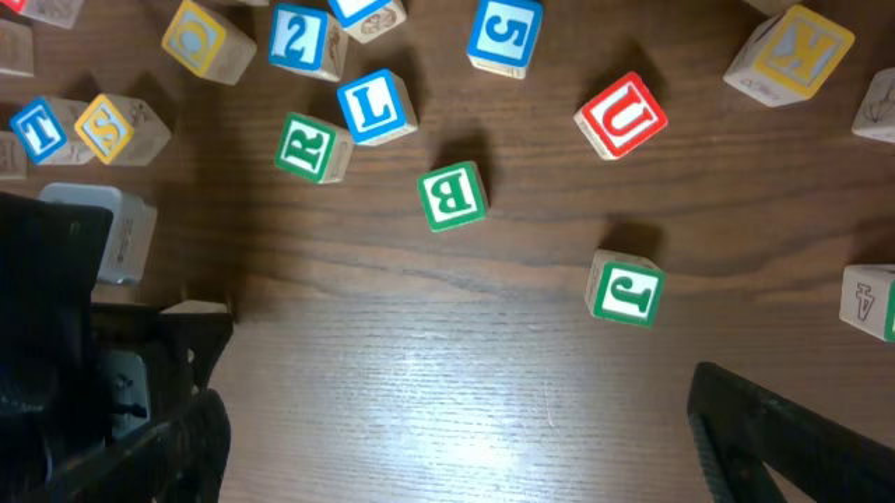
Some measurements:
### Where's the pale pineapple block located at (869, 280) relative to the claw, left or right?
right

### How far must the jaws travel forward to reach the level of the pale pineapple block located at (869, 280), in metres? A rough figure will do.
roughly 0.12 metres

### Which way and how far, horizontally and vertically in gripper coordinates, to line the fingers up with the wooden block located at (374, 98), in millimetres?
left: 36 millimetres, then up: 45 millimetres

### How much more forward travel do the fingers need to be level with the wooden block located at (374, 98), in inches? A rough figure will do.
roughly 7 inches

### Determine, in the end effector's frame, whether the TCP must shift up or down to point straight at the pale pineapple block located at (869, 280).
down

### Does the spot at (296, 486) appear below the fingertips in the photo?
yes

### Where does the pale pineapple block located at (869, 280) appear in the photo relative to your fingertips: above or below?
above

